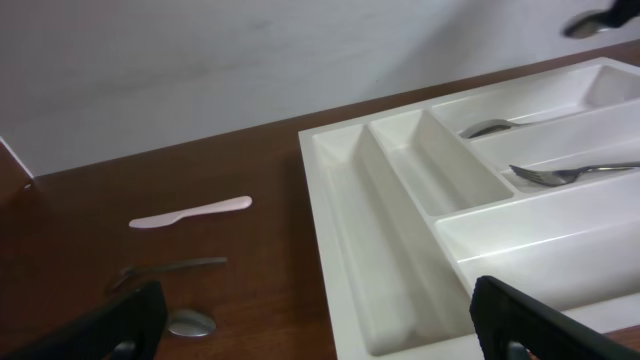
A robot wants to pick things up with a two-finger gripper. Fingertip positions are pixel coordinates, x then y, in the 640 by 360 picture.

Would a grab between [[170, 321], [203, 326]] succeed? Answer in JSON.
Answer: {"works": false, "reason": "slips"}

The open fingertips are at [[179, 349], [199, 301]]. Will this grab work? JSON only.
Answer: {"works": true}

